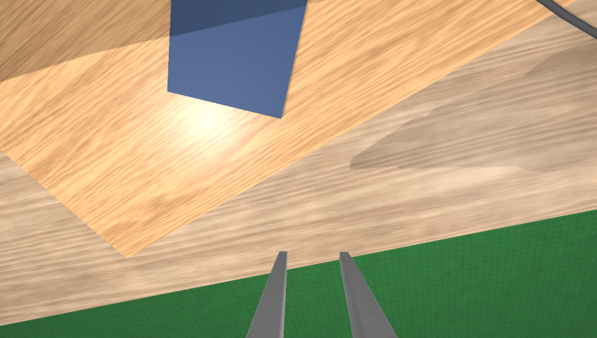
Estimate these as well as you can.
camera range to the surface at (401, 332) (centimeters): 163.0
the tile near (234, 51) or the surface at (231, 278) farther away: surface at (231, 278)
the surface at (543, 248) z distance from camera (centimeters): 137.2
measured distance the tile near (234, 51) to the surface at (446, 222) (centimeters): 30.2
Euclidean the surface at (139, 3)–the surface at (401, 332) (centimeters): 198.4
proximity winner the surface at (457, 87) vs the surface at (265, 282): surface at (457, 87)
nearer of the surface at (446, 222) and the surface at (139, 3): surface at (139, 3)
